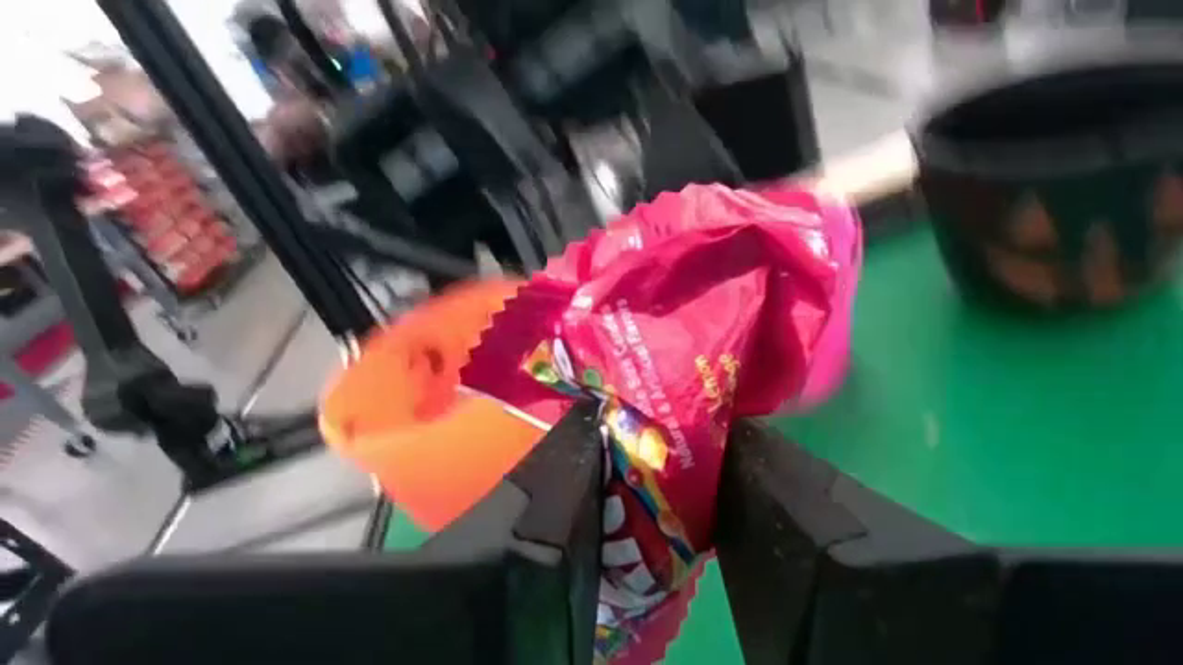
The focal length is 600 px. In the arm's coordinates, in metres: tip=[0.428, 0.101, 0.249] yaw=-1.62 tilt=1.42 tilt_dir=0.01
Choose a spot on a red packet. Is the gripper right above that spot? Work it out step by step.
Red packet: at (636, 460)
Where the gripper would land: (646, 430)
Gap right in the picture ≈ 0.001 m
Gap up in the picture ≈ -0.018 m
Picture right, in the arm's axes = (cos(yaw), sin(yaw)) = (cos(-1.62), sin(-1.62)) = (-0.049, -0.999)
Picture up, in the arm's axes = (-sin(yaw), cos(yaw)) = (0.999, -0.049)
Move = gap right * picture right + gap up * picture up = 0.001 * (-0.049, -0.999) + (-0.018) * (0.999, -0.049) = (-0.018, 0.000) m
Target = tip + move = (0.428, 0.101) + (-0.018, 0.000) = (0.410, 0.101) m
Length of the move = sqrt((-0.018)^2 + 0.000^2) = 0.018 m
Lined up (within 0.02 m)? 0.018 < 0.02, so yes
